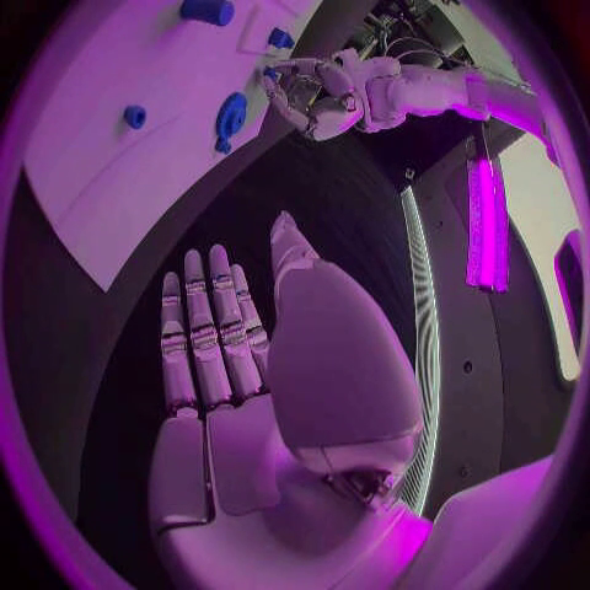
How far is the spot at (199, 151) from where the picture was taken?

About 0.17 m from the camera.

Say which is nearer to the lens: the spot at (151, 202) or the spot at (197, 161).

The spot at (151, 202), I think.

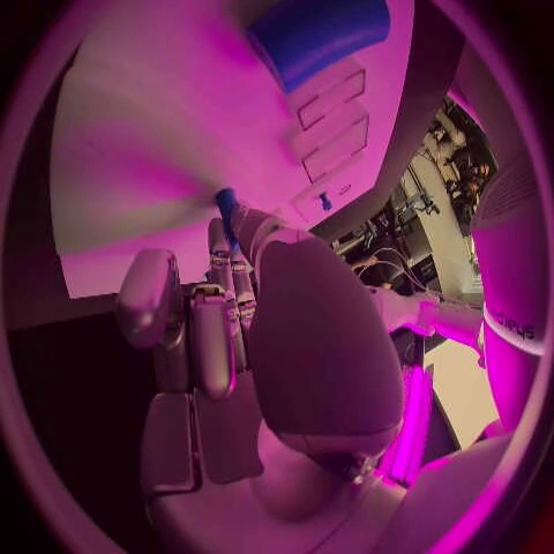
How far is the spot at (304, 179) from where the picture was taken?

About 0.16 m from the camera.

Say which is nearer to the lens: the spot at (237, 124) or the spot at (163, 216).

The spot at (237, 124), I think.

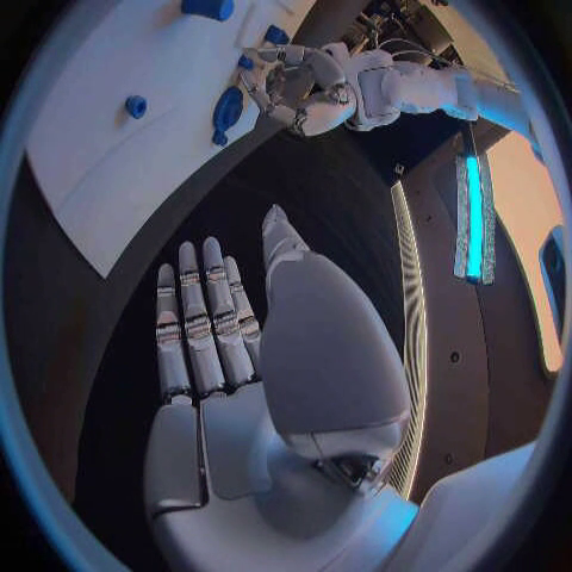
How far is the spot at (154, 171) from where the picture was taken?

About 0.13 m from the camera.

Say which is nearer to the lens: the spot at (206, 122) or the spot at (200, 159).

The spot at (206, 122), I think.

